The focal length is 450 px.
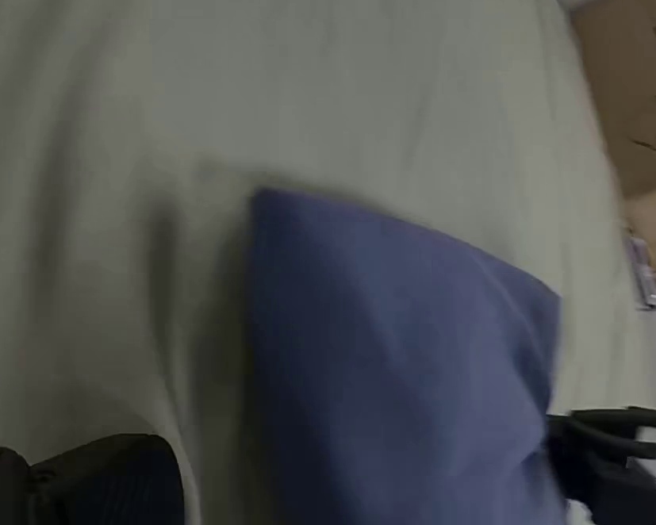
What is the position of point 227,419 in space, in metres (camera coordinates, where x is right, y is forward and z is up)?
(-0.029, 0.118, -0.042)

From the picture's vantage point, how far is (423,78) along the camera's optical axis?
0.240 meters

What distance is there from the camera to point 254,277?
129mm

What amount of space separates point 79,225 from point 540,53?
586 mm

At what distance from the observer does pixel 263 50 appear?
0.157 meters

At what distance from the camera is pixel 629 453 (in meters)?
0.206

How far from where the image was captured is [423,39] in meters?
0.252

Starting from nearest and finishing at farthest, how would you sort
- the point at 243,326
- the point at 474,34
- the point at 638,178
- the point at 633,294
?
1. the point at 243,326
2. the point at 474,34
3. the point at 633,294
4. the point at 638,178

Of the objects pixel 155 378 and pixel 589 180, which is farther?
pixel 589 180

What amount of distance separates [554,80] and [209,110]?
1.804ft

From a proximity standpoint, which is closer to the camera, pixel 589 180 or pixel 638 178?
pixel 589 180

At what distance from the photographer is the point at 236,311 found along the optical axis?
129 millimetres

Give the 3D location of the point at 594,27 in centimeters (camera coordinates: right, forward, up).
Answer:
(63.6, 86.7, 58.5)

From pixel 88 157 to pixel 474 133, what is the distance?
0.236 meters

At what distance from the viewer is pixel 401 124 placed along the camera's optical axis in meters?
0.211

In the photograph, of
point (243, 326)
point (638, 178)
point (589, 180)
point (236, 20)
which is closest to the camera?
point (243, 326)

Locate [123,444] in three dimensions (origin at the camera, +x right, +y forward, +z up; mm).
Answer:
(-40, 77, -34)

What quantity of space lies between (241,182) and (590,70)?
1.033m

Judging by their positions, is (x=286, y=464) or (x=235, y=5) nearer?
(x=286, y=464)

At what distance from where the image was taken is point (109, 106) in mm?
112

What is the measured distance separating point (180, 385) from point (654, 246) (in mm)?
1115

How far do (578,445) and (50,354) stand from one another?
0.887 feet

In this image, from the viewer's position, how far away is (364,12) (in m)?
0.212
